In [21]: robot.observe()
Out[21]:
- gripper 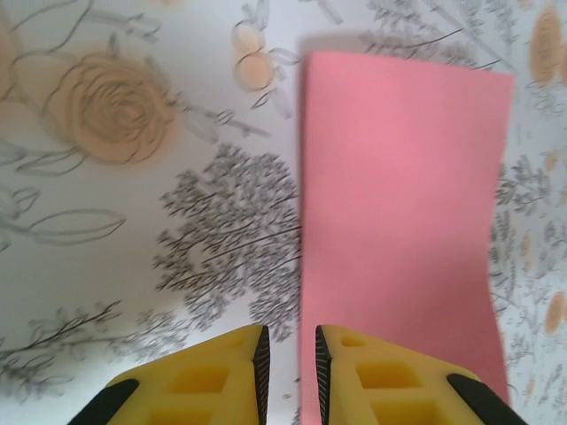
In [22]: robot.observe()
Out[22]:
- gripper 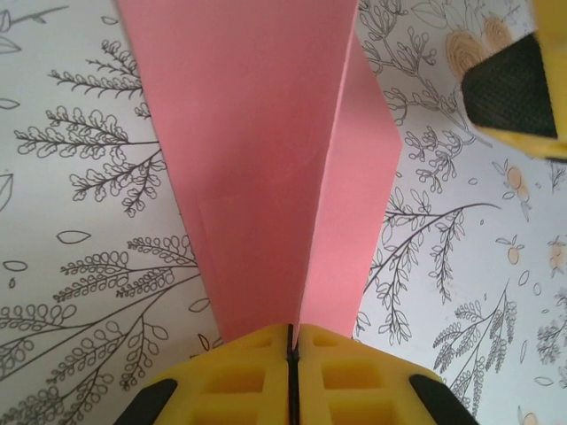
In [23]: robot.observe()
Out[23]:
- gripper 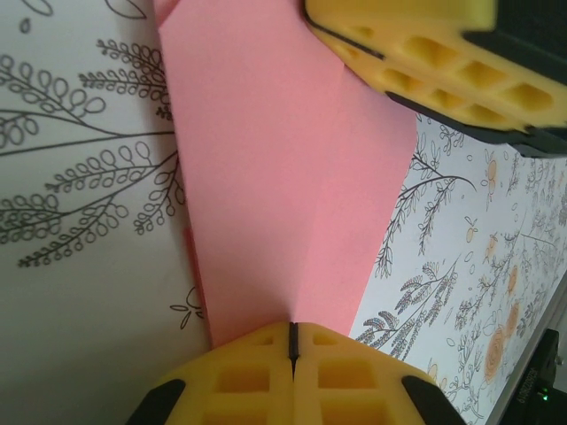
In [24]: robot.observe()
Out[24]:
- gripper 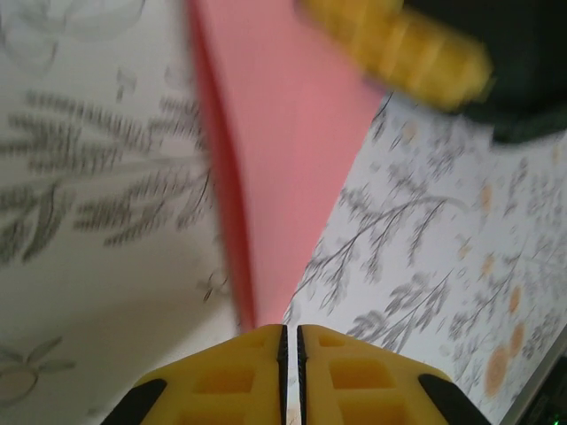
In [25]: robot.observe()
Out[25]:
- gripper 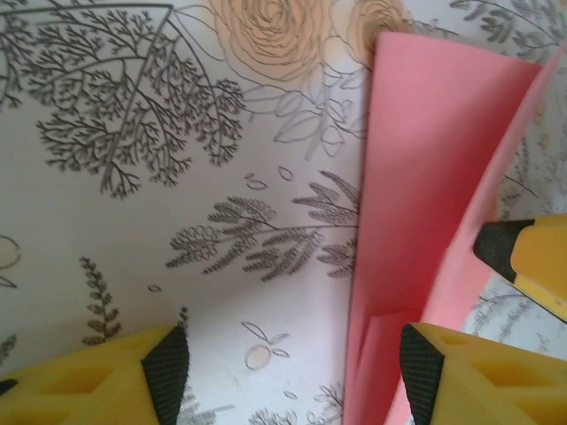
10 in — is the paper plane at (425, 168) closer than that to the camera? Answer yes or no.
yes

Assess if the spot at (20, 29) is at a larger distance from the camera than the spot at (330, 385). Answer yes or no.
no

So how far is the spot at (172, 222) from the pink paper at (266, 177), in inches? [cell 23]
0.9

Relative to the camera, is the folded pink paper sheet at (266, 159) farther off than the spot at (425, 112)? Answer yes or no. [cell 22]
no

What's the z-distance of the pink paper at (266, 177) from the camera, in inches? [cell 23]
3.2

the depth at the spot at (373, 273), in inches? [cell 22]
5.0

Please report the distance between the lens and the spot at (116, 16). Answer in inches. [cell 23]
2.3

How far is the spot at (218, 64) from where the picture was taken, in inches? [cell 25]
3.6

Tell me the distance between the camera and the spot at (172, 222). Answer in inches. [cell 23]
2.8

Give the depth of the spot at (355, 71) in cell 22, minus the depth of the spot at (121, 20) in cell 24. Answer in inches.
2.3

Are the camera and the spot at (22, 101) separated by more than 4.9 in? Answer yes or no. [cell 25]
no

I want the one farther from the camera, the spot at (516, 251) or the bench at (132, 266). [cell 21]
spot at (516, 251)

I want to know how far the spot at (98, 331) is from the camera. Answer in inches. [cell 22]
3.3

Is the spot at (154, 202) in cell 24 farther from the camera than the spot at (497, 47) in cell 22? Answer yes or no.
no

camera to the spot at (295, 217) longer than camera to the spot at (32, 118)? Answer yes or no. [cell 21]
yes

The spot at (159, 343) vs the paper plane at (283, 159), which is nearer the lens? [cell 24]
spot at (159, 343)

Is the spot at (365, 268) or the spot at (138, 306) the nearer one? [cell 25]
spot at (138, 306)

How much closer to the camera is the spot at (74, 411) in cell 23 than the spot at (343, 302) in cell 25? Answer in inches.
2.5

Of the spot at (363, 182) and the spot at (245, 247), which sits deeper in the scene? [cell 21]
spot at (363, 182)

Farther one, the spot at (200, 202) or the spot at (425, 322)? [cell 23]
spot at (425, 322)

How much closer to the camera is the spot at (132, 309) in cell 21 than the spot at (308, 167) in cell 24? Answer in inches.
1.0

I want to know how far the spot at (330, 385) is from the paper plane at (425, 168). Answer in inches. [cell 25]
3.6

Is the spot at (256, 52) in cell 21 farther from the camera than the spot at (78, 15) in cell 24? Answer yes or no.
yes

